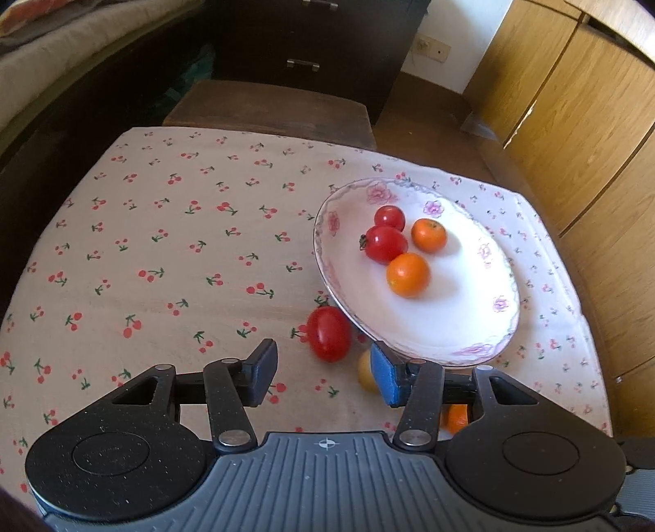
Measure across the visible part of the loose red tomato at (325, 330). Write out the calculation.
True size ≈ 3.4 cm
Edges: (312, 312), (344, 356)
Apparent size = √((344 - 312)² + (356 - 312)²) = 54 px
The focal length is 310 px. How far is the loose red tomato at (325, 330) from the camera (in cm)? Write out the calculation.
Depth = focal length · true size / apparent size = 310 · 3.4 / 54 = 19.5 cm
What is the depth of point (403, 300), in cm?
23.4
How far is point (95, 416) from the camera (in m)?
0.056
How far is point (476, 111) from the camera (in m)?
1.035
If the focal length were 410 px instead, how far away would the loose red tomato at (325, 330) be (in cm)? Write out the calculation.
Depth = focal length · true size / apparent size = 410 · 3.4 / 54 = 25.8 cm
